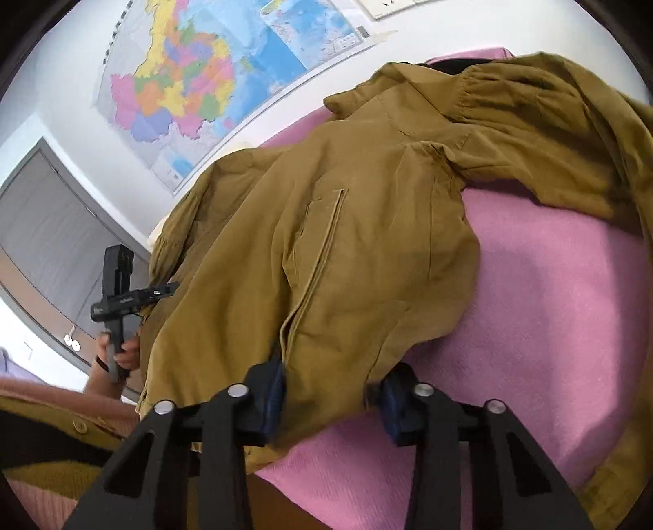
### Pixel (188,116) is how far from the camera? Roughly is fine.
21 in

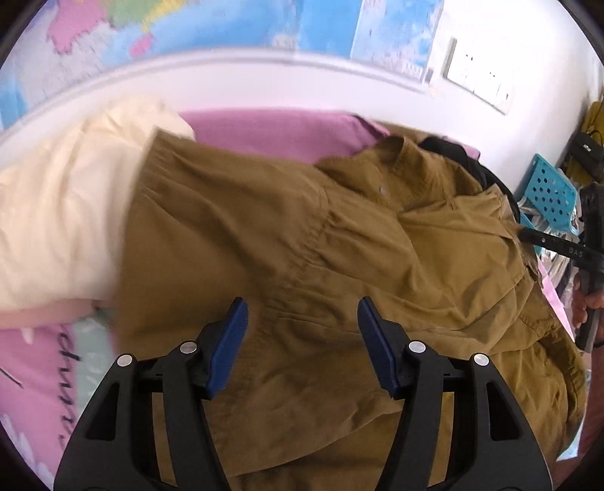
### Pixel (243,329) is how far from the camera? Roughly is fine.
4 in

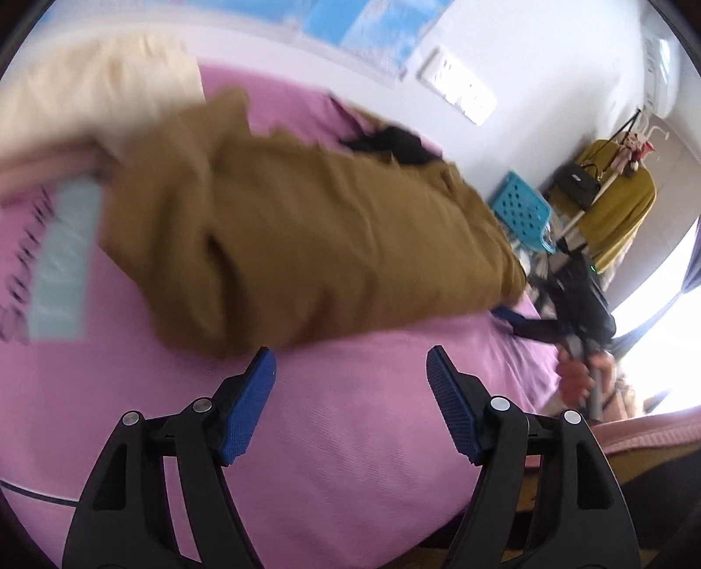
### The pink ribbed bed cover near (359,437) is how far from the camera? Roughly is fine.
6 in

